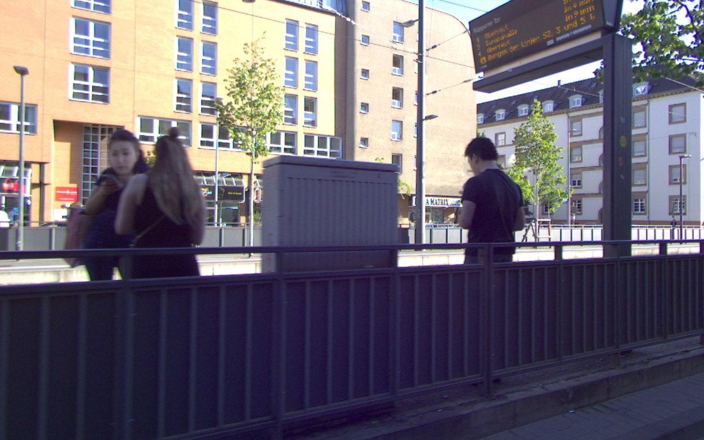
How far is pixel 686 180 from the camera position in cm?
4887

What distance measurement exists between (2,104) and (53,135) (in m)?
3.74

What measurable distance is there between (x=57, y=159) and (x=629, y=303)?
33.7 metres

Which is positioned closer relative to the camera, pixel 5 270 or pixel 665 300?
pixel 665 300

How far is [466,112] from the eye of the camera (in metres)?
43.5

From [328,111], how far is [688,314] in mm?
34787

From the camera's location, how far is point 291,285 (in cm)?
981

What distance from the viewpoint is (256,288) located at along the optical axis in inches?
377

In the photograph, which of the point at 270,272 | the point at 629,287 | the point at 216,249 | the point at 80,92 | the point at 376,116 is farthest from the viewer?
the point at 376,116

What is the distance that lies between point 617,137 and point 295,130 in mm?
33434

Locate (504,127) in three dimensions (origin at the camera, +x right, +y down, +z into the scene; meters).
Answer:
(21.88, -12.77, 66.78)

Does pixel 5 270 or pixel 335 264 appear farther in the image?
pixel 5 270

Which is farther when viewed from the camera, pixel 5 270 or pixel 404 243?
pixel 5 270

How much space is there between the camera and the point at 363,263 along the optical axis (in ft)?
8.87

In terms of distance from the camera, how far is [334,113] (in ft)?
124

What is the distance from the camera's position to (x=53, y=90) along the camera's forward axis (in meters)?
28.8

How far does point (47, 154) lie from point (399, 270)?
3219 centimetres

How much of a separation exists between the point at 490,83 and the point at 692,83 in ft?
11.6

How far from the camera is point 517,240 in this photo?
3.24 m

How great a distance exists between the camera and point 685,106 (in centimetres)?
4881

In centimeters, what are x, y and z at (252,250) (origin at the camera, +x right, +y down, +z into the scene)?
(-50, 15, 237)

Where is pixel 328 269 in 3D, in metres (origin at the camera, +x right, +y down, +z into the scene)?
(-0.13, 0.26, 2.60)

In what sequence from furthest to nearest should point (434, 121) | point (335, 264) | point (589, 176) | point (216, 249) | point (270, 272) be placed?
point (589, 176) > point (434, 121) > point (270, 272) > point (335, 264) > point (216, 249)
